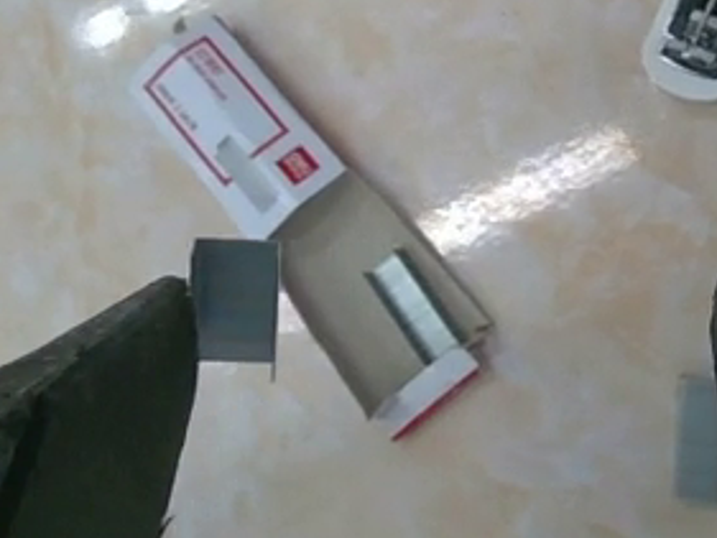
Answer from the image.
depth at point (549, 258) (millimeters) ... 298
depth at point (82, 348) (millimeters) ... 117
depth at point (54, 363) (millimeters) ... 112
